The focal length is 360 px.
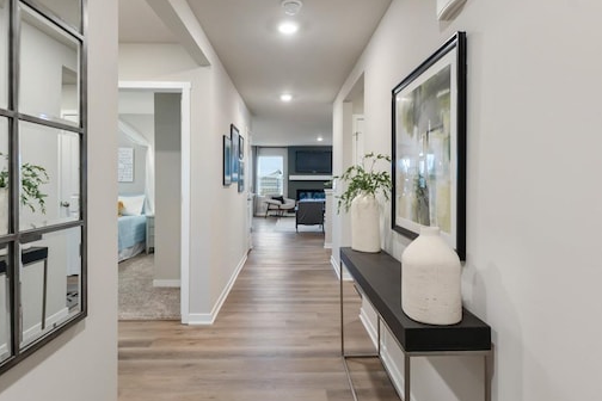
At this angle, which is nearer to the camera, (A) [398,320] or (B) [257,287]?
(A) [398,320]

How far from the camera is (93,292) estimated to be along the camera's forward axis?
50.1 inches

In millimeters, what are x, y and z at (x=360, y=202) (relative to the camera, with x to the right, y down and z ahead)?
(379, 8, 2303)

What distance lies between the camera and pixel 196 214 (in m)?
3.15

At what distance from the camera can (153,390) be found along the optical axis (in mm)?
2179

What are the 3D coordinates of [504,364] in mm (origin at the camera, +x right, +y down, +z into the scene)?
(643, 517, 1160)

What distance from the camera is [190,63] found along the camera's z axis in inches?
121

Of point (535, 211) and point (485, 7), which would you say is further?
point (485, 7)

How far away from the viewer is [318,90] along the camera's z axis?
464 cm

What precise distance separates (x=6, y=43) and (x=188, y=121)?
230 centimetres

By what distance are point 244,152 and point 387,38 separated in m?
3.49

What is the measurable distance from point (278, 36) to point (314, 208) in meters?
6.03

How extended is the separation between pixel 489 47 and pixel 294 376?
83.4 inches

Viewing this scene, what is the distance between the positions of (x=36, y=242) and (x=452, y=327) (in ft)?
4.18

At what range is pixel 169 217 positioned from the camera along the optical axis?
4.12 meters

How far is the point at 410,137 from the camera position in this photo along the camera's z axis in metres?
1.90

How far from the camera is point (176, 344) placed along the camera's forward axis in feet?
9.09

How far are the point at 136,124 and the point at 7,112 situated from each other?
21.5 feet

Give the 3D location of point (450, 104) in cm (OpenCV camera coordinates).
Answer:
(59, -38, 140)

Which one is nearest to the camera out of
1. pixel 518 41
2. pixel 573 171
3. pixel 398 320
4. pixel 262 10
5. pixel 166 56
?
pixel 573 171

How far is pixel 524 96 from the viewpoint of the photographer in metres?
1.02

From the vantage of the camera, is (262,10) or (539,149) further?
(262,10)

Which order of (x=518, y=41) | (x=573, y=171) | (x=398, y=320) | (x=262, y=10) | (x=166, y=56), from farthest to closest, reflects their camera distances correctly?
(x=166, y=56), (x=262, y=10), (x=398, y=320), (x=518, y=41), (x=573, y=171)
